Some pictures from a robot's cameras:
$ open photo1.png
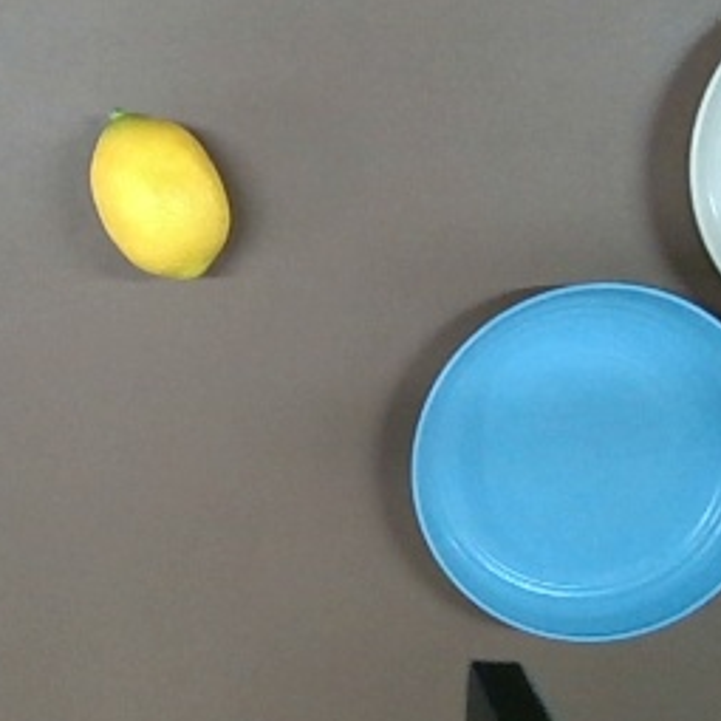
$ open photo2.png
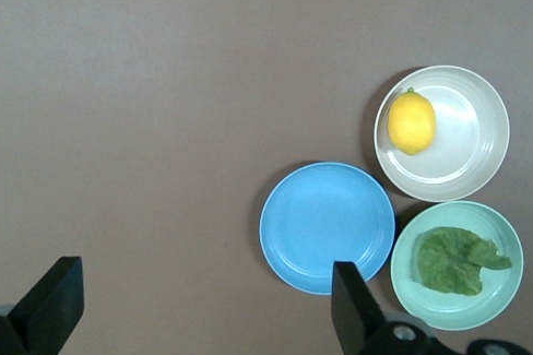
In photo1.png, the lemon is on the left.
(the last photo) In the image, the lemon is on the right.
